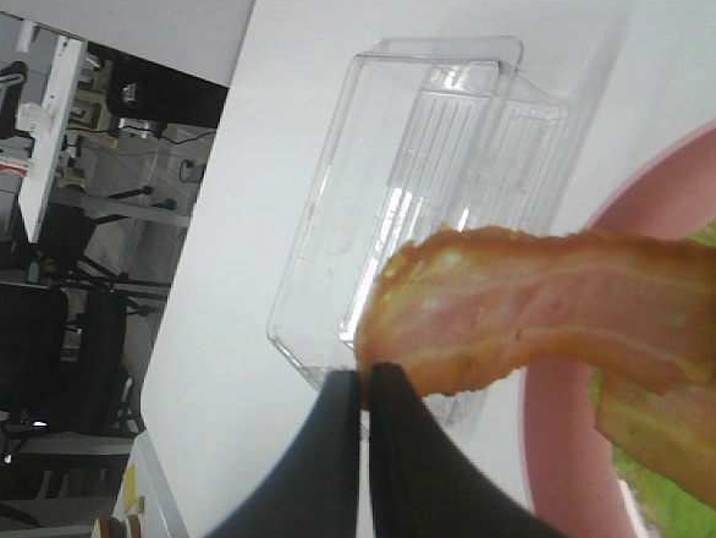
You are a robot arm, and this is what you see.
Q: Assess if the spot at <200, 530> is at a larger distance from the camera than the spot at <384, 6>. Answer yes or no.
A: yes
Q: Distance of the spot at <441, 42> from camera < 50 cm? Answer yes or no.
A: yes
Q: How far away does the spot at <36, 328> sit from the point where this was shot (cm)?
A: 228.9 cm
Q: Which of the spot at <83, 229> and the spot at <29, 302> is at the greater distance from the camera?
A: the spot at <83, 229>
